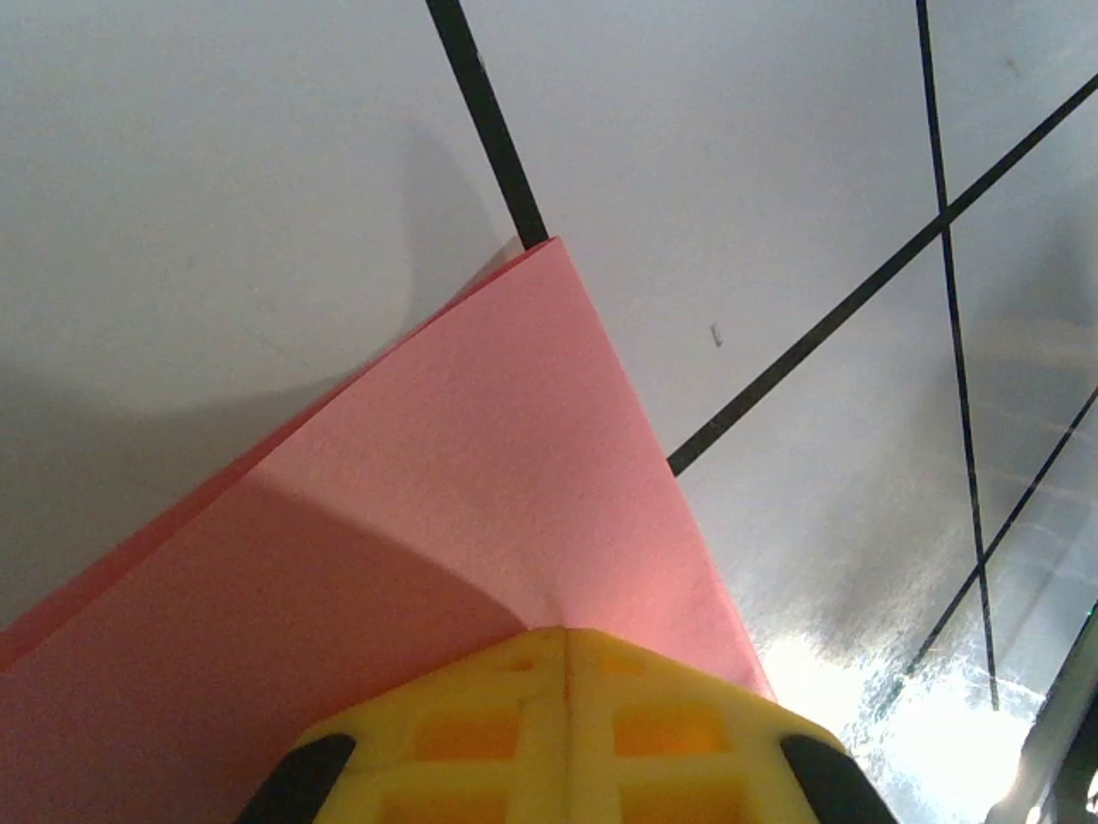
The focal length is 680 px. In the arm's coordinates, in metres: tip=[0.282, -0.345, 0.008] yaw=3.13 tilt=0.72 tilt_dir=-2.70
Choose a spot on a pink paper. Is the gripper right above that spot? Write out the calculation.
Pink paper: at (482, 493)
Where the gripper would land: (554, 662)
Gap right in the picture ~ -0.012 m
Gap up in the picture ~ 0.027 m
Picture right, in the arm's axes = (cos(yaw), sin(yaw)) = (cos(3.13), sin(3.13)) = (-1.000, 0.012)
Picture up, in the arm's axes = (-sin(yaw), cos(yaw)) = (-0.012, -1.000)
Move = gap right * picture right + gap up * picture up = -0.012 * (-1.000, 0.012) + 0.027 * (-0.012, -1.000) = (0.012, -0.027) m
New position = tip + move = (0.282, -0.345) + (0.012, -0.027) = (0.294, -0.372) m
Length of the move = sqrt(0.012**2 + (-0.027)**2) = 0.030 m
Lined up (within 0.02 m)? 0.030 >= 0.02, so no
